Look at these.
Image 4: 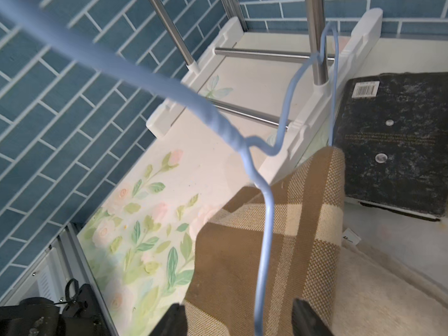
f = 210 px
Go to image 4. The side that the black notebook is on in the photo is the right.
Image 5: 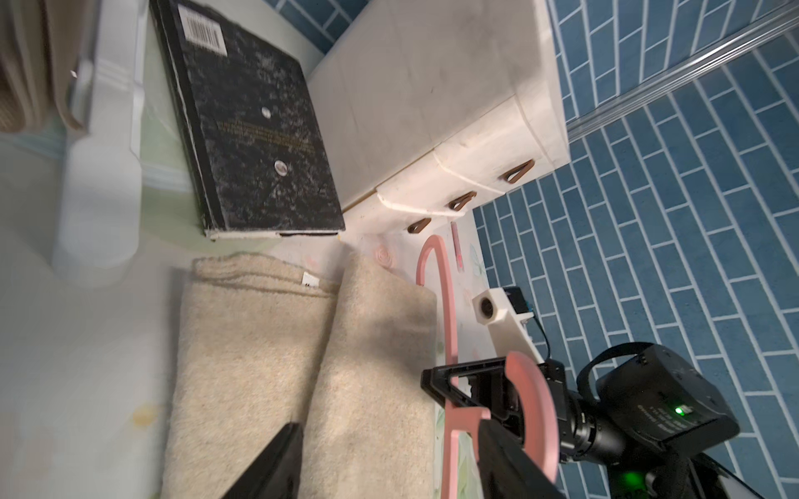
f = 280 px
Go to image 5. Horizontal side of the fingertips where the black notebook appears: left
